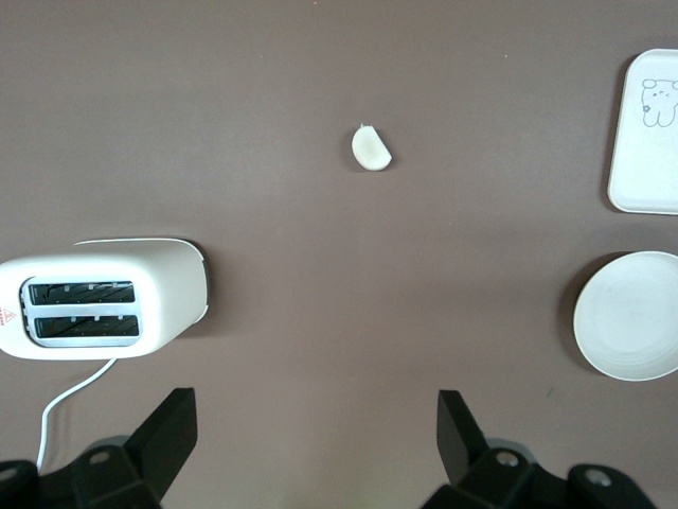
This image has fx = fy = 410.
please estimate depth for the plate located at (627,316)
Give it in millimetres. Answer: 625 millimetres
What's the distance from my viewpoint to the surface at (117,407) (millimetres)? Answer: 678 millimetres
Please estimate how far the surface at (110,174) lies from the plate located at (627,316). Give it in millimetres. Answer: 818 millimetres
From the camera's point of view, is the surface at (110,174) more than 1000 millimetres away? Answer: No
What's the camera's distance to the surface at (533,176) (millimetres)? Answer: 601 millimetres
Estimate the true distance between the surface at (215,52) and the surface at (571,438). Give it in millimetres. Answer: 814 millimetres
